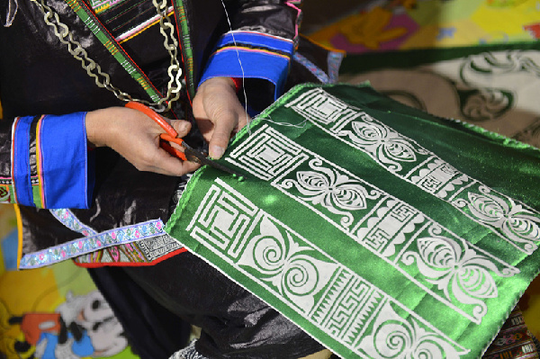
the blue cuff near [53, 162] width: 11.8 cm
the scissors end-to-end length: 16.7 cm
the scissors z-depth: 99.9 cm
